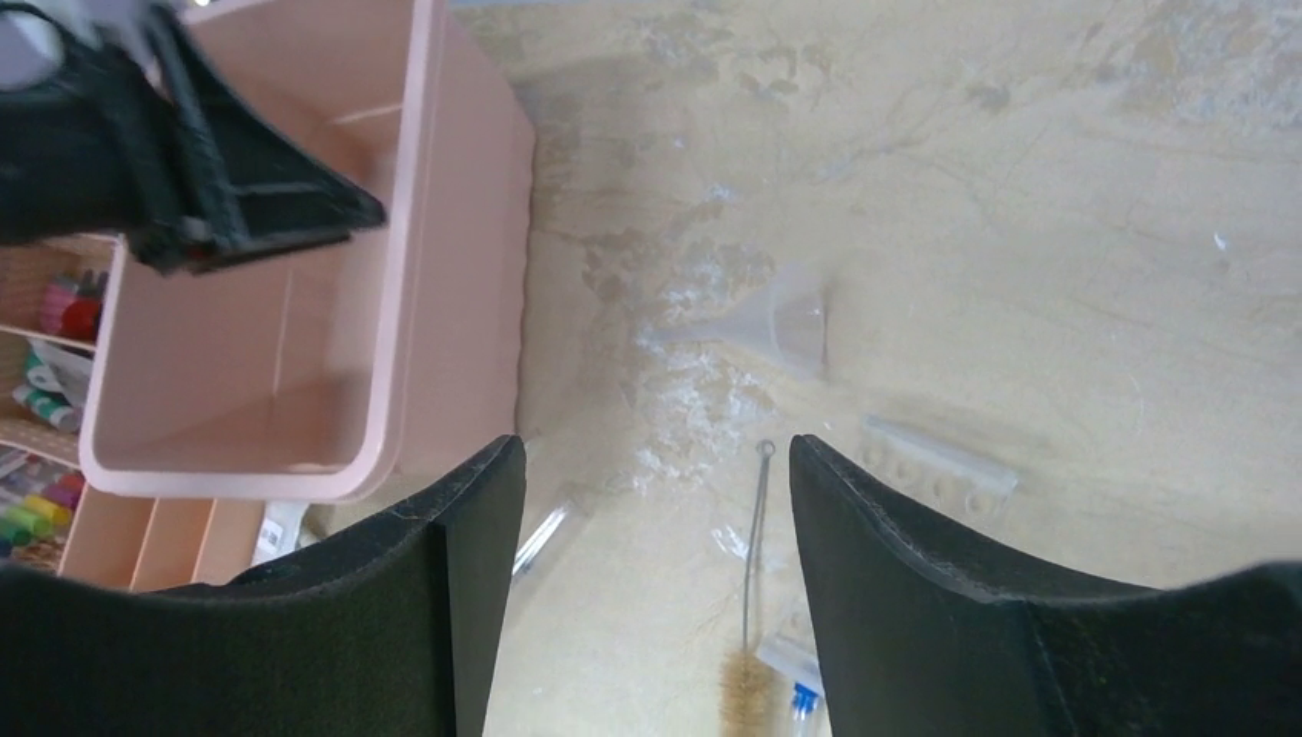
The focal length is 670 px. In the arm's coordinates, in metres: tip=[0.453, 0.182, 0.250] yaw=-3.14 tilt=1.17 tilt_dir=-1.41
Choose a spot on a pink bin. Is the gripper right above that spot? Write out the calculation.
Pink bin: at (304, 376)
Going straight down, the gripper lands at: (811, 504)
Offset right in the image ≈ -0.355 m
Offset up in the image ≈ 0.097 m
Image right, in the arm's axes = (cos(yaw), sin(yaw)) = (cos(-3.14), sin(-3.14)) = (-1.000, -0.002)
Image up, in the arm's axes = (-sin(yaw), cos(yaw)) = (0.002, -1.000)
Move = offset right * image right + offset up * image up = -0.355 * (-1.000, -0.002) + 0.097 * (0.002, -1.000) = (0.355, -0.096) m
Goal = tip + move = (0.453, 0.182) + (0.355, -0.096) = (0.808, 0.086) m
Length of the move = sqrt(0.355^2 + (-0.096)^2) = 0.368 m
Lined up (within 0.02 m)? 0.368 >= 0.02, so no
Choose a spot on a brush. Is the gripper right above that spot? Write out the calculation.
Brush: at (748, 676)
Going straight down, the gripper lands at: (811, 504)
Offset right in the image ≈ -0.038 m
Offset up in the image ≈ -0.091 m
Image right, in the arm's axes = (cos(yaw), sin(yaw)) = (cos(-3.14), sin(-3.14)) = (-1.000, -0.002)
Image up, in the arm's axes = (-sin(yaw), cos(yaw)) = (0.002, -1.000)
Move = offset right * image right + offset up * image up = -0.038 * (-1.000, -0.002) + (-0.091) * (0.002, -1.000) = (0.038, 0.091) m
Goal = tip + move = (0.453, 0.182) + (0.038, 0.091) = (0.491, 0.273) m
Length of the move = sqrt(0.038^2 + 0.091^2) = 0.099 m
Lined up (within 0.02 m)? 0.099 >= 0.02, so no
